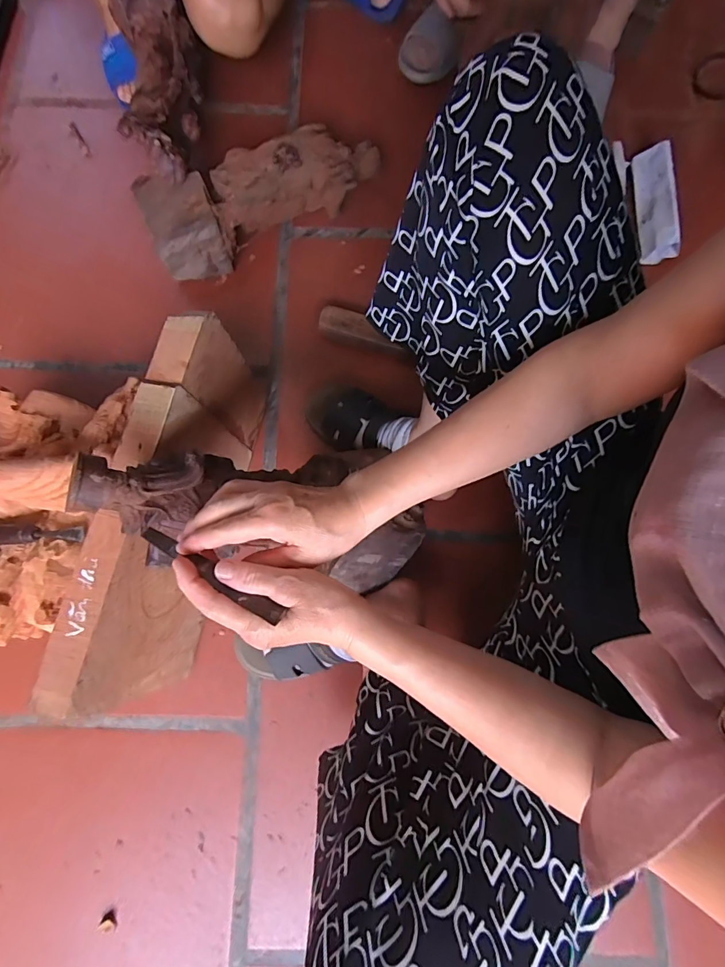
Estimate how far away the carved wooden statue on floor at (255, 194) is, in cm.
69.0
